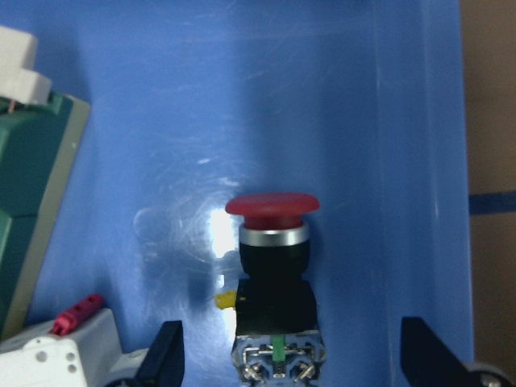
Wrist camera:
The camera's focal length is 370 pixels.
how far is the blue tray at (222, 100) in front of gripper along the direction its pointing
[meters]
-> 0.017m
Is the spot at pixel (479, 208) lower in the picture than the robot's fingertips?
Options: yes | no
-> no
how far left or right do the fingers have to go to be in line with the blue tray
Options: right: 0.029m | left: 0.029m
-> left: 0.029m
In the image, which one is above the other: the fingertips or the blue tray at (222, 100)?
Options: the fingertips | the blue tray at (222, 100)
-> the blue tray at (222, 100)
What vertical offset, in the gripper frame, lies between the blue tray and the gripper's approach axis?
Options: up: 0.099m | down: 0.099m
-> up: 0.099m
